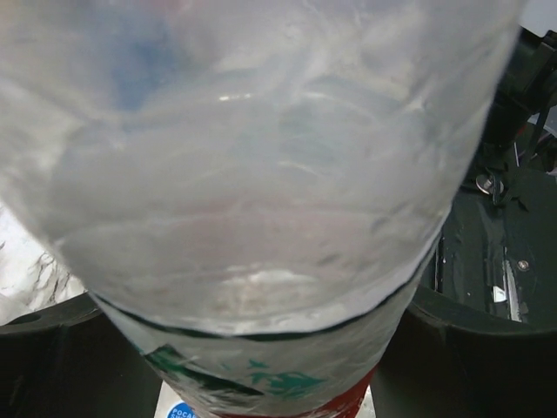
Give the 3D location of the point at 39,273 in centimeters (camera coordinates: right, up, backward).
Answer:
(-22.3, -5.6, -31.2)

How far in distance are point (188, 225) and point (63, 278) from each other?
332mm

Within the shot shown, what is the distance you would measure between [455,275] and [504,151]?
18.6 cm

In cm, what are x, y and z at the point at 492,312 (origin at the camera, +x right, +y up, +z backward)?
(19.2, -9.0, -30.7)

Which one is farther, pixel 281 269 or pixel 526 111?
pixel 526 111

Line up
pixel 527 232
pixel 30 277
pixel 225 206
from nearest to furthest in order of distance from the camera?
1. pixel 225 206
2. pixel 30 277
3. pixel 527 232

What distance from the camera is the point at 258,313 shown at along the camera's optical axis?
43 millimetres

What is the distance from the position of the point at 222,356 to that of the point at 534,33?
0.392 meters

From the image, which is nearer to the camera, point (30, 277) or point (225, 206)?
point (225, 206)

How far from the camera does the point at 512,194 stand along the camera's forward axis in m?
0.377

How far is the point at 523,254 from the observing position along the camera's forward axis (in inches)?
13.25

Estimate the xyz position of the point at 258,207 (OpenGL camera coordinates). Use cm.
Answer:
(-0.3, 0.1, -4.4)

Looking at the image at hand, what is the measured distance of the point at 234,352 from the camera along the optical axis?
44 millimetres

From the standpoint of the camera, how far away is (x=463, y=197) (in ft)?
1.248

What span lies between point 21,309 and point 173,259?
1.104 feet

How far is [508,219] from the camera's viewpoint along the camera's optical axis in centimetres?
36.1

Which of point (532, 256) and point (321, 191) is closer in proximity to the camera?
point (321, 191)

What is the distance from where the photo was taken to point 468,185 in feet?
1.259

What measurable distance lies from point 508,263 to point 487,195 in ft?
0.277

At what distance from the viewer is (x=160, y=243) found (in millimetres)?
43

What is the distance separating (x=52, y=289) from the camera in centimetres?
30.4

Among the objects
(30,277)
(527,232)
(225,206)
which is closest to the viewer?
(225,206)

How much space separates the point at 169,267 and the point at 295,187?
1.9 centimetres
